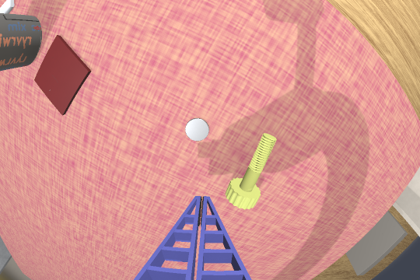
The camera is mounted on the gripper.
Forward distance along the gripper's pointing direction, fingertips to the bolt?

Around 9 mm to go.

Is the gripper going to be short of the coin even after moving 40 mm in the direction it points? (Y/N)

N.

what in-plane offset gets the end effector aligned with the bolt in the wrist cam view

Move 34 mm to the right and 2 mm up.

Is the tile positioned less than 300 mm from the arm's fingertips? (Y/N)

Y.

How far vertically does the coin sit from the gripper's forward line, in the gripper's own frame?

Around 48 mm up, I think.

